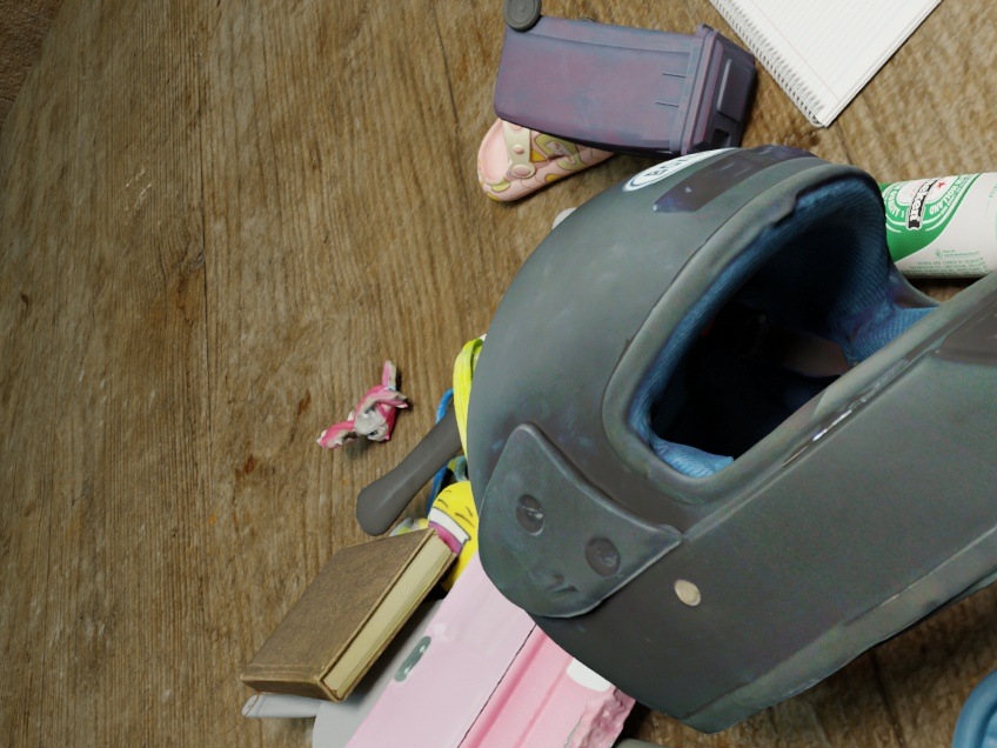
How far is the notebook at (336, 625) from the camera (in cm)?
86.3
